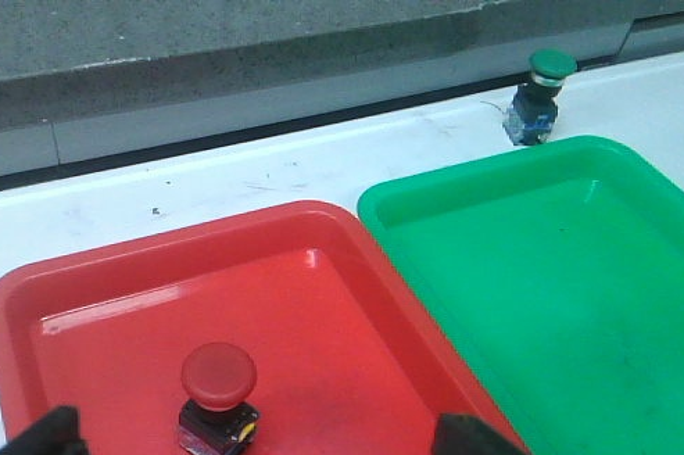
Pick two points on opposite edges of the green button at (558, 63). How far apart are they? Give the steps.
Actual size ≈ 3.9 cm
Edges: (530, 63), (576, 63)
Size in pixels = 576 - 530 = 46 px
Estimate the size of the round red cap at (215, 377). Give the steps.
Actual size ≈ 3.7 cm
Edges: (193, 400), (243, 350)
Size in pixels = √((243 - 193)² + (400 - 350)²) = 71 px
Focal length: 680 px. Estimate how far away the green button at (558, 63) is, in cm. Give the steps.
Distance from the camera = focal length · actual size / size in pixels = 680 · 3.9 / 46 = 57.7 cm
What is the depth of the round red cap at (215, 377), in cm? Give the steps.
Distance from the camera = focal length · actual size / size in pixels = 680 · 3.7 / 71 = 35.4 cm
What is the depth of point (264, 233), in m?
0.490
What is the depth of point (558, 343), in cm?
46.9
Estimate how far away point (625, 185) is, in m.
0.577
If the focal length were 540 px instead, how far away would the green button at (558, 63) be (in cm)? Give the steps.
Distance from the camera = focal length · actual size / size in pixels = 540 · 3.9 / 46 = 45.8 cm
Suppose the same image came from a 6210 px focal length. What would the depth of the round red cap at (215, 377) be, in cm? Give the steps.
Distance from the camera = focal length · actual size / size in pixels = 6210 · 3.7 / 71 = 323.6 cm
